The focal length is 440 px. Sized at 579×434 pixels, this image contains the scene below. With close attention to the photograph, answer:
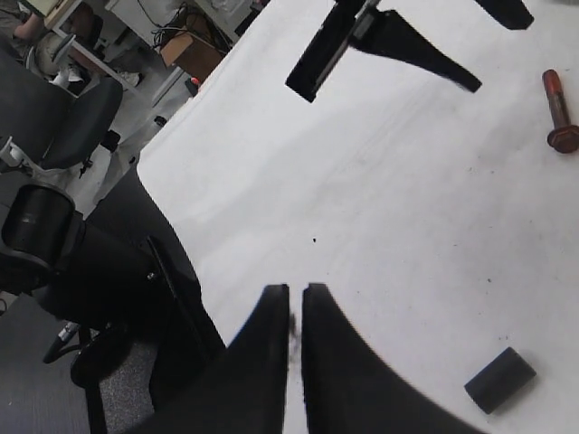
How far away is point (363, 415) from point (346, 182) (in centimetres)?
33.8

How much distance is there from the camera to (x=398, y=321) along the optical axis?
29.9cm

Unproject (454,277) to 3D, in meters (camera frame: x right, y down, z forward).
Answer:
(0.104, 0.052, 0.291)

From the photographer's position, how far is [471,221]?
0.304 metres

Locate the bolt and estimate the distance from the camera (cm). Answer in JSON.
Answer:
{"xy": [558, 111], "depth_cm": 29.4}

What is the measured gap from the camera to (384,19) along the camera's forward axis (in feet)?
0.730

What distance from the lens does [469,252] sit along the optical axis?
0.294 m

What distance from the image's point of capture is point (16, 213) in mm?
407

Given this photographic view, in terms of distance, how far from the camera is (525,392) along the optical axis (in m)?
0.236

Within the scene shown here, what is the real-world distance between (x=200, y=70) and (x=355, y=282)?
2.306 m

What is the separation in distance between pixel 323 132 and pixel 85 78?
299.3cm

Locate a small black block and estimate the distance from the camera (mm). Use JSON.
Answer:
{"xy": [500, 381], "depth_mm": 233}

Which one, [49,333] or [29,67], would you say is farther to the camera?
[29,67]

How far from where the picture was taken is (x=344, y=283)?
34.2cm

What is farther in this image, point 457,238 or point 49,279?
point 49,279

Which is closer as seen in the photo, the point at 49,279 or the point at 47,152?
the point at 49,279

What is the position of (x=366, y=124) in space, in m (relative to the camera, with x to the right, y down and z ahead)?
(0.068, -0.068, 0.419)

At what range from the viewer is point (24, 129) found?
2.389 meters

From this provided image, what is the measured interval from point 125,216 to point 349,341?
0.598 meters
